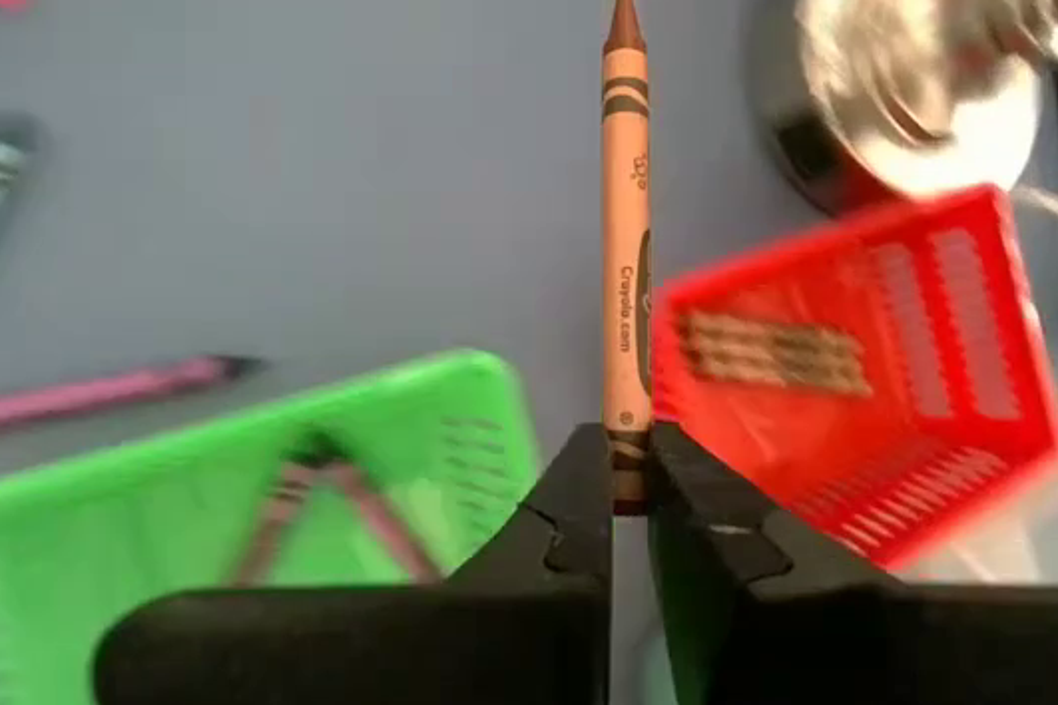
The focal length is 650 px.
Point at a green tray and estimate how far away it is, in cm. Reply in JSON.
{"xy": [100, 530], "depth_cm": 17.9}
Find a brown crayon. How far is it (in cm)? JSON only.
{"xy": [628, 206], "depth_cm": 10.7}
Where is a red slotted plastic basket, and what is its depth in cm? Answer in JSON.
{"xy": [883, 461], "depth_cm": 27.1}
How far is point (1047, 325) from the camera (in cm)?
32.3
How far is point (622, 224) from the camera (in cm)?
10.7
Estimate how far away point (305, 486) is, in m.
0.20
